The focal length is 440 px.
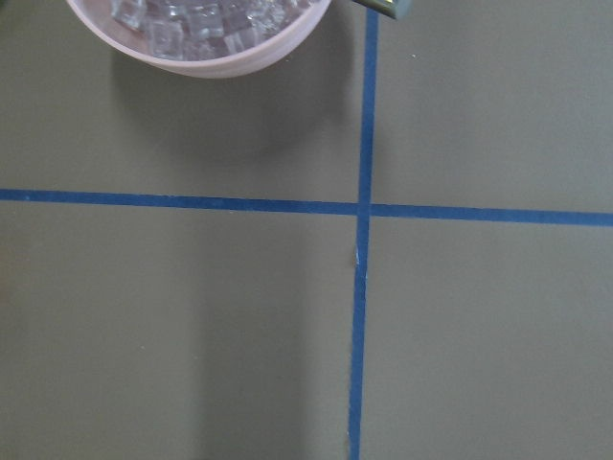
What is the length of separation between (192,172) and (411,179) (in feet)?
0.592

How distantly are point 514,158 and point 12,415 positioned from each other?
470 mm

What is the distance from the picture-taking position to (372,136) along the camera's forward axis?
357mm

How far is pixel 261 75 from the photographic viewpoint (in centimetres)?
36.6

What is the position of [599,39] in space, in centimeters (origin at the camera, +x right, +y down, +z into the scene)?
(23.0, -14.8, 34.5)

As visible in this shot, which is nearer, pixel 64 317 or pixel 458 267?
pixel 458 267

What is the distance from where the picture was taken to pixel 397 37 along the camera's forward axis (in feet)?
1.173

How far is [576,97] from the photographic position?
346 millimetres

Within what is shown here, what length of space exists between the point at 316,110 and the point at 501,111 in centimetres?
14.7

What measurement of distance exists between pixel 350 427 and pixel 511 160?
249mm

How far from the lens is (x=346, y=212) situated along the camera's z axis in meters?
0.358

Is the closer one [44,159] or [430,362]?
[430,362]

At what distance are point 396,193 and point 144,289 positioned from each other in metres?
0.223

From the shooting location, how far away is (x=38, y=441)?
375 mm

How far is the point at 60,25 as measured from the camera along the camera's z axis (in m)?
0.382

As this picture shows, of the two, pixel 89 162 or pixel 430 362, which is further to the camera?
pixel 89 162

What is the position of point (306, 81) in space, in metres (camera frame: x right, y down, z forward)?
(0.000, -0.120, 0.362)

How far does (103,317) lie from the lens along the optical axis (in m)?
0.373

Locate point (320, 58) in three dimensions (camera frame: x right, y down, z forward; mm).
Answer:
(11, -139, 362)

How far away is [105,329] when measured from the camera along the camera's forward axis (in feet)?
1.222

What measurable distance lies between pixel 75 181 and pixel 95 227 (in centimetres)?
4.4
